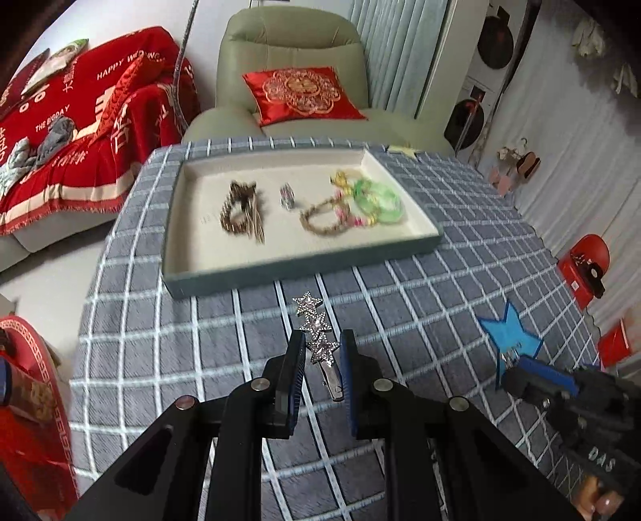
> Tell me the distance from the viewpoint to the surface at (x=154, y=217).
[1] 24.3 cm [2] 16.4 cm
1
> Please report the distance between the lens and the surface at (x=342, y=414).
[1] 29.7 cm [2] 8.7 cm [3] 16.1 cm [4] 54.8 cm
3
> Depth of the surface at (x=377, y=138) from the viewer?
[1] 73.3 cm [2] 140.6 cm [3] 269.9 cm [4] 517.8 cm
1
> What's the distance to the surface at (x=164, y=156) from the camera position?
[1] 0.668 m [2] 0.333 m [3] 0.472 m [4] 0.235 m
2
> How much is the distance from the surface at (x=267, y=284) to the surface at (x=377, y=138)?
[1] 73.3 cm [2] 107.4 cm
1
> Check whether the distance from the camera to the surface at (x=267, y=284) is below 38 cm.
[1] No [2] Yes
2
